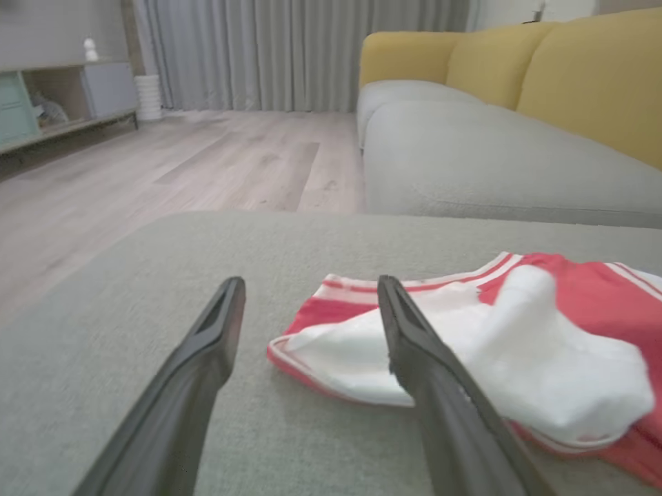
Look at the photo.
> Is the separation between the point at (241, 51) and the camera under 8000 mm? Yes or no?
Yes
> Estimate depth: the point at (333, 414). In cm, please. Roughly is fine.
17 cm
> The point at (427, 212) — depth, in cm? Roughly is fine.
57 cm
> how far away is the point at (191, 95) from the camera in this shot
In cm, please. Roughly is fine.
341 cm
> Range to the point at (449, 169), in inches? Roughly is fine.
25 in
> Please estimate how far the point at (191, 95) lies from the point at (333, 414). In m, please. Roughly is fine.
3.92 m
